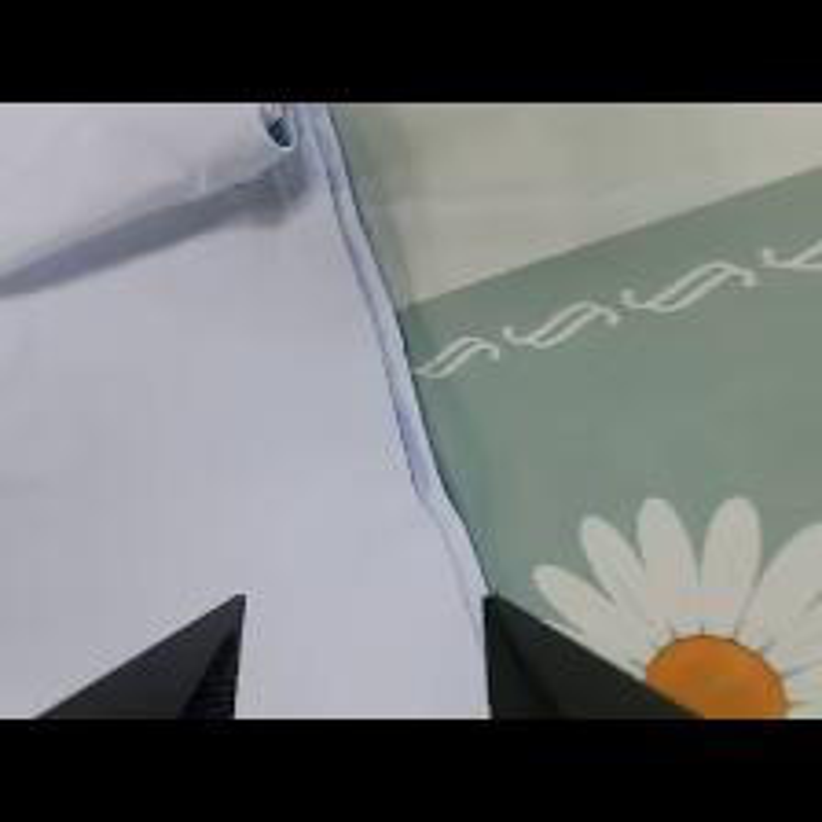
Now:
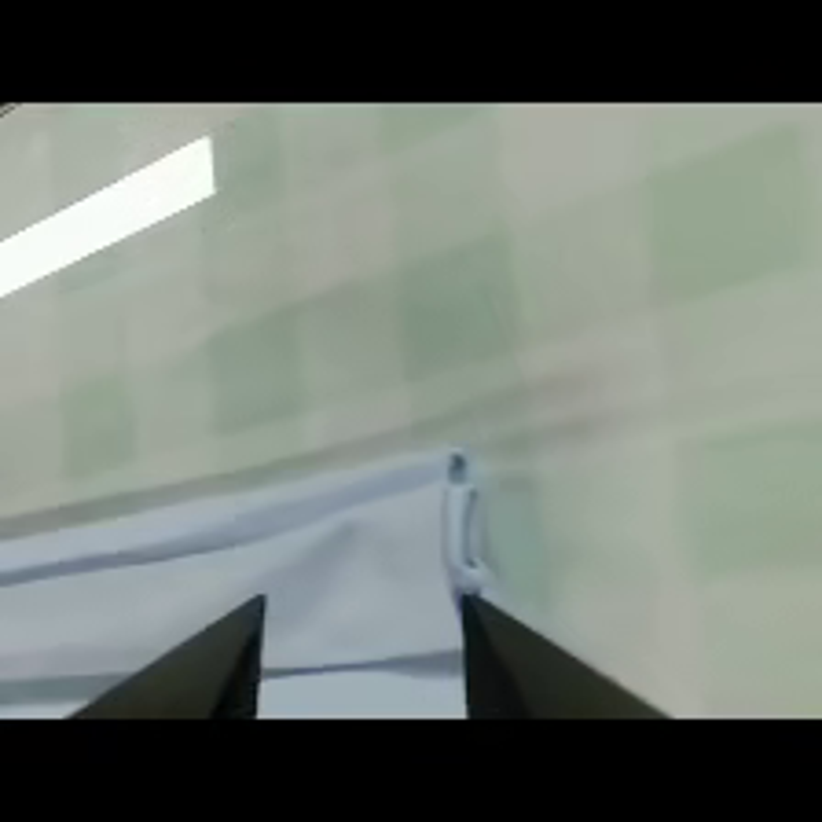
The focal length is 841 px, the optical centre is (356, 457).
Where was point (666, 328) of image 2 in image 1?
out of view
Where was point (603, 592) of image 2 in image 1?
out of view
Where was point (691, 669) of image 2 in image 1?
out of view
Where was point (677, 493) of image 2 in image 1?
out of view
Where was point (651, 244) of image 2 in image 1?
out of view
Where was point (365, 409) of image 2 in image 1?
out of view
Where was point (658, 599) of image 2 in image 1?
out of view
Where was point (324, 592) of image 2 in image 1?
out of view
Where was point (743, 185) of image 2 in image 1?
out of view
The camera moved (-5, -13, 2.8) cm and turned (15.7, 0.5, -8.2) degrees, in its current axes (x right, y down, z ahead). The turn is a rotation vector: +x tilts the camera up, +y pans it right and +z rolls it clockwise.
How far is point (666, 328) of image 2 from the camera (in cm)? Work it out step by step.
Same point in image 1: out of view, so can't triangulate
Estimated depth ~ 23.5 cm
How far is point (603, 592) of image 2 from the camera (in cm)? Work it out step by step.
Same point in image 1: out of view, so can't triangulate
Estimated depth ~ 23.9 cm
